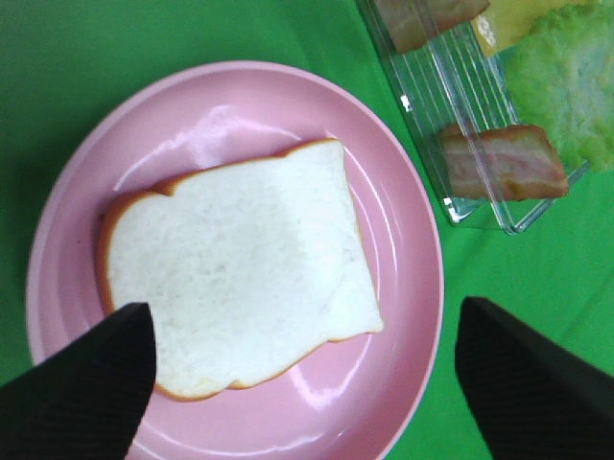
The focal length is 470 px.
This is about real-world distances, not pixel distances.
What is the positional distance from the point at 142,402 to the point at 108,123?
0.113 meters

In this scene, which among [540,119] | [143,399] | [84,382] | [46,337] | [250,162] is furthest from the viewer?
[540,119]

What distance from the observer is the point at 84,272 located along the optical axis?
0.635ft

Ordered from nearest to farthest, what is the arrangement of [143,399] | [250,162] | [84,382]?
[84,382], [143,399], [250,162]

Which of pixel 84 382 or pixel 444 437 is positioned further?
pixel 444 437

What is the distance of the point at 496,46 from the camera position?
0.365m

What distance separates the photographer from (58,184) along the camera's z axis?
174 millimetres

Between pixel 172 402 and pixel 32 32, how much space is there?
17.0 cm

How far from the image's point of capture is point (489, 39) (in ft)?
1.189

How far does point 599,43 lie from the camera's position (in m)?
0.317

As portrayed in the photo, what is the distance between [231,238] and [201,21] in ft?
0.369

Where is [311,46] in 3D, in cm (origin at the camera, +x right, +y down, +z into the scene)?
(0.4, -9.5, 27.8)

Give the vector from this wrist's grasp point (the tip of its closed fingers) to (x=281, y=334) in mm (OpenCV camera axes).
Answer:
(-11, 29, 106)

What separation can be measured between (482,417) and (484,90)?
1.008ft

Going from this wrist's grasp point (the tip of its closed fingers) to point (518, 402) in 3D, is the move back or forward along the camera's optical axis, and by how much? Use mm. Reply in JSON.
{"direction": "back", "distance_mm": 28}

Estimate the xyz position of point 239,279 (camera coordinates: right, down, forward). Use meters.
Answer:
(-0.030, 0.032, 0.217)

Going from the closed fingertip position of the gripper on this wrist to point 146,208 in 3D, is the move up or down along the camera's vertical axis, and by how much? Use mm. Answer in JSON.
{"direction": "up", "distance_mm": 32}

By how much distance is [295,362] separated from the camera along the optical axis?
0.230 metres

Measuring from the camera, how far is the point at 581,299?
40.9cm

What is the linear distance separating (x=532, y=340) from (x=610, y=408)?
0.024 m

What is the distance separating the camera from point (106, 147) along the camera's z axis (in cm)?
19.0

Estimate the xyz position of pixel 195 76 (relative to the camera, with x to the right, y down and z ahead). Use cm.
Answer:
(-4.7, -5.6, 20.2)

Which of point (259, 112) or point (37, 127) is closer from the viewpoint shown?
point (37, 127)

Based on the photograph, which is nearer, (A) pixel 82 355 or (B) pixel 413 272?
(A) pixel 82 355

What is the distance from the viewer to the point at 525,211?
0.300m

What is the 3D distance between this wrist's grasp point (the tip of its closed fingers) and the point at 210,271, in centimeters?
9.9

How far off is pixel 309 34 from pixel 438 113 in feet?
0.354
